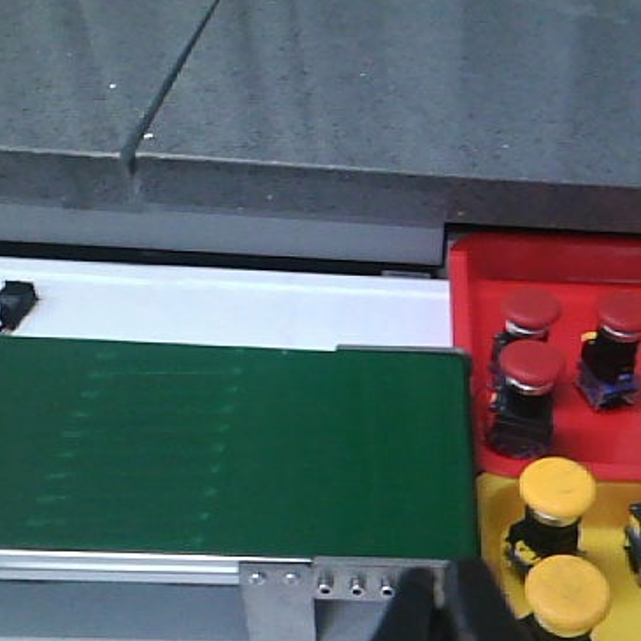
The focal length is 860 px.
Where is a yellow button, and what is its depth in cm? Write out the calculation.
Pixel: (568, 590)
Edge pixels: (548, 557), (588, 631)
Span in pixels = √((588 − 548)² + (631 − 557)²) = 84 px
True span ≈ 3.7 cm
Distance from the camera = focal length × true span ÷ span in pixels = 860 × 3.7 ÷ 84 = 37.9 cm
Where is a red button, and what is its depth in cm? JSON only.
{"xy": [532, 309], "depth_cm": 52.7}
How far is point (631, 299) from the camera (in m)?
0.54
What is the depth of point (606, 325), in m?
0.53
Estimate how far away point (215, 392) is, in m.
0.47
